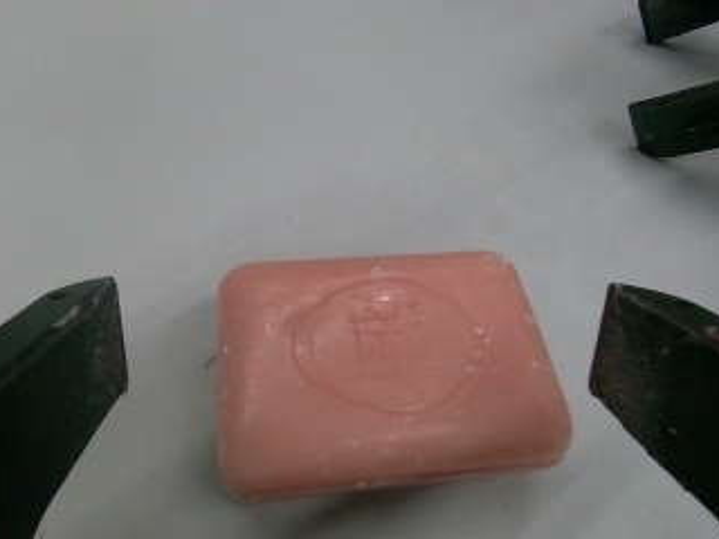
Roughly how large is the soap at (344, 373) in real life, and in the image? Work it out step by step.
Real size ≈ 7.4 cm
Endpoints: (219, 385), (550, 355)
Size in pixels = sqrt((550 - 219)^2 + (385 - 355)^2) = 332 px
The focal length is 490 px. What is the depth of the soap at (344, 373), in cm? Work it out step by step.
Distance from the camera = focal length * real size / size in pixels = 490 * 7.4 / 332 = 10.9 cm
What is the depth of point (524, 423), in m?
0.101
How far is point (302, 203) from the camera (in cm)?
16.2
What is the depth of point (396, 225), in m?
0.159
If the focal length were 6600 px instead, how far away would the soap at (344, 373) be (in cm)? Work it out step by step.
Distance from the camera = focal length * real size / size in pixels = 6600 * 7.4 / 332 = 147.1 cm
